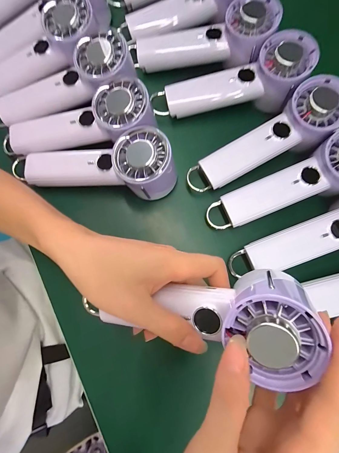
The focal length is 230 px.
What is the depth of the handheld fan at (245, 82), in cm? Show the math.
Opposite edges: (157, 115), (315, 39)
Physical span ≈ 21.4 cm
Span in the image = √((315 − 157)² + (115 − 39)²) = 175 px
Depth = focal length × physical span ÷ span in the image = 230 × 21.4 ÷ 175 = 28.1 cm
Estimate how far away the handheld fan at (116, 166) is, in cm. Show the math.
Opposite edges: (13, 174), (170, 143)
Physical span ≈ 18.0 cm
Span in the image = √((170 − 13)² + (174 − 143)²) = 160 px
Depth = focal length × physical span ÷ span in the image = 230 × 18.0 ÷ 160 = 25.9 cm
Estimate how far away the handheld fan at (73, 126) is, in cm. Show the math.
Opposite edges: (3, 150), (149, 96)
Physical span ≈ 19.3 cm
Span in the image = √((149 − 3)² + (150 − 96)²) = 156 px
Depth = focal length × physical span ÷ span in the image = 230 × 19.3 ÷ 156 = 28.5 cm
